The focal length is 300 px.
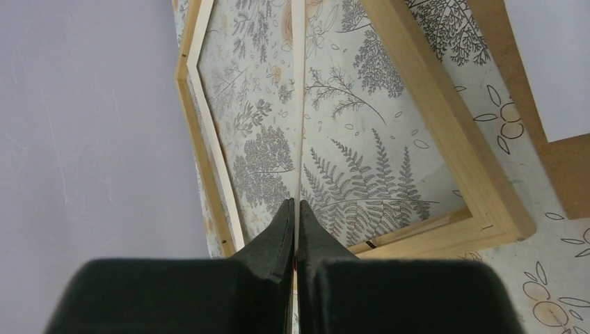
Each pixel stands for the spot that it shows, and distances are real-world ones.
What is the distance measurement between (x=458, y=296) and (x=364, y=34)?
19.5cm

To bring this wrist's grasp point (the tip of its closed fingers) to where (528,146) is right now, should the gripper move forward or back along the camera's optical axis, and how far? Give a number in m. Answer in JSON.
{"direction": "back", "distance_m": 0.020}

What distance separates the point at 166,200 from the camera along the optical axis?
0.60m

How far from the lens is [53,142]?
50.3 cm

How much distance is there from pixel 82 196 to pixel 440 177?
0.58 m

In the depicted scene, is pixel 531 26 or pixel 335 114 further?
pixel 335 114

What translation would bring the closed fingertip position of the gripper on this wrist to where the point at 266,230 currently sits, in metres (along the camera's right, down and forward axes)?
(-0.010, 0.002, -0.047)

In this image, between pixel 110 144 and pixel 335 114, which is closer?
pixel 335 114

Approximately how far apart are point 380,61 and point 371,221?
108 millimetres

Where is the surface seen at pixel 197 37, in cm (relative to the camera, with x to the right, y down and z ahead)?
(-15.3, -20.2, 45.5)

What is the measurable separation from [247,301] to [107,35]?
670 millimetres

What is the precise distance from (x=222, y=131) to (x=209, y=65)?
3.91 inches

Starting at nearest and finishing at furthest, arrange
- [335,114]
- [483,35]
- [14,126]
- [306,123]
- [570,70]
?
1. [570,70]
2. [483,35]
3. [335,114]
4. [306,123]
5. [14,126]

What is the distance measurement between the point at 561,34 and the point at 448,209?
0.300 feet

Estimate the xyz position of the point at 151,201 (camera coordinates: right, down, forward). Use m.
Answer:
(-0.286, 0.060, 0.584)

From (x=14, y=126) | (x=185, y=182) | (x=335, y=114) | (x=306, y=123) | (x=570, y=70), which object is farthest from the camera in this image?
(x=185, y=182)

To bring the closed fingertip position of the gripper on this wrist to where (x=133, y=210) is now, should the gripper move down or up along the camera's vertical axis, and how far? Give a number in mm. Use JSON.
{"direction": "down", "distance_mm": 58}

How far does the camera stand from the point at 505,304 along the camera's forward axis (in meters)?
0.03

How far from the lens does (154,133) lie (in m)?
0.59

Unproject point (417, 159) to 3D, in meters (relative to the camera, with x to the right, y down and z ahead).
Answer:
(0.070, -0.006, 0.176)

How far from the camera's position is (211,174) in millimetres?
494

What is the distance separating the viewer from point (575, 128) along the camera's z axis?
4.40 inches

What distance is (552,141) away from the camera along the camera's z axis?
11.9cm

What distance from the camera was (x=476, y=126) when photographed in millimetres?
145

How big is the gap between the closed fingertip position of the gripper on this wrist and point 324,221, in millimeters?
117

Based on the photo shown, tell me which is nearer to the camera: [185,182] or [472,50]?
[472,50]

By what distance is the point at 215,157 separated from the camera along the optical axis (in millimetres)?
471
